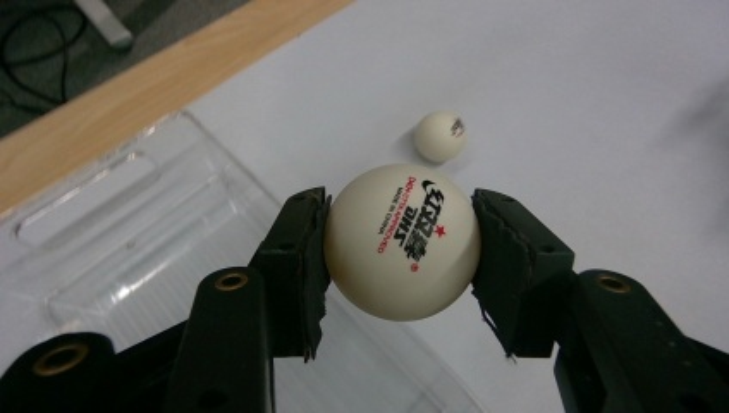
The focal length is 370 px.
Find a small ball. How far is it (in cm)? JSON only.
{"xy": [441, 135], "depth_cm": 27.9}
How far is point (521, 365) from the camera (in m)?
0.244
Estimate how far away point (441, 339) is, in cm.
24.9
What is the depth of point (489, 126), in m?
0.326
